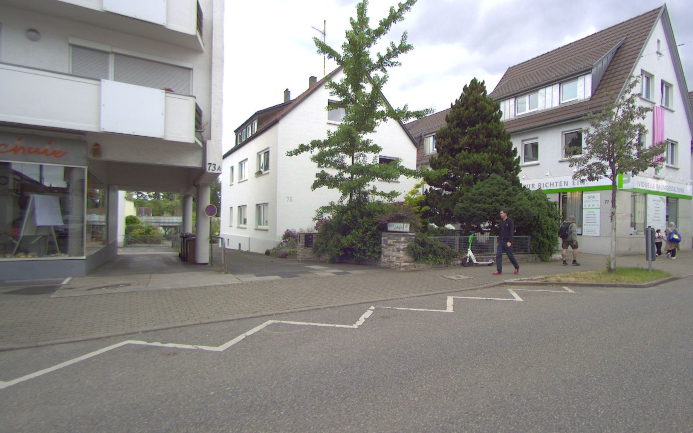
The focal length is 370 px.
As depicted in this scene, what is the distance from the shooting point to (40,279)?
8.55 m

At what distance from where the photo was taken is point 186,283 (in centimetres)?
833

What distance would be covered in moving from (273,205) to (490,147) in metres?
11.1

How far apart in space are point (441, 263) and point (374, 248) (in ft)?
7.34

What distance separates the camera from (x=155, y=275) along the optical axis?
952 centimetres

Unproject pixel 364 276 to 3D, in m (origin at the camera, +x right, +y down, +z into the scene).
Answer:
(0.46, 1.49, 9.65)

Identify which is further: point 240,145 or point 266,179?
point 240,145

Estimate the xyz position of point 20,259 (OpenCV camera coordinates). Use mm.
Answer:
(-7713, 967, 8936)

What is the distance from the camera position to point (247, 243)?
23873 millimetres

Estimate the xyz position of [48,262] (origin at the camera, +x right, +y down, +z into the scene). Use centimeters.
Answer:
(-727, 108, 920)

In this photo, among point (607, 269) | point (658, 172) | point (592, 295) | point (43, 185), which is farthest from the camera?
point (658, 172)

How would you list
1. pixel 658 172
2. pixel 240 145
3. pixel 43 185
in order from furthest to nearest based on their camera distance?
pixel 240 145 → pixel 658 172 → pixel 43 185

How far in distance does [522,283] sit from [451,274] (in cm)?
179

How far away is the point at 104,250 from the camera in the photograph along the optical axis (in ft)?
47.7

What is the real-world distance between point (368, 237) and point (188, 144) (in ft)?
20.2

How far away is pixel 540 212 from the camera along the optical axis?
47.9 feet

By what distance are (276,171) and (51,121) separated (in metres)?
11.6

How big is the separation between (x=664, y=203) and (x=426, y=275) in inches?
820

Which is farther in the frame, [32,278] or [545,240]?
[545,240]

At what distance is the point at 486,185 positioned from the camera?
1429cm

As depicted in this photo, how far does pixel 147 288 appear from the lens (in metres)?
7.73

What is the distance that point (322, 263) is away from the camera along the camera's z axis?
1180 centimetres
